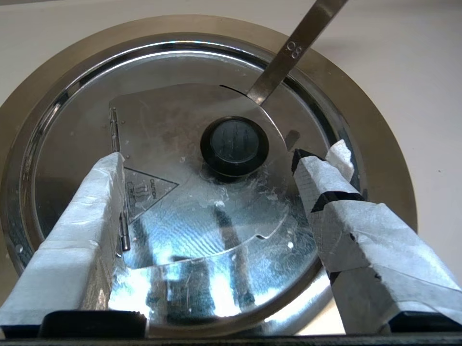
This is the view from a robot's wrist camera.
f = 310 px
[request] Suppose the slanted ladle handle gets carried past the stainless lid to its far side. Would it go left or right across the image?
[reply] Left.
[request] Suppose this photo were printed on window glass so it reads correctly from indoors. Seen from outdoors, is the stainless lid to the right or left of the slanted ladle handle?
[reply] Right.
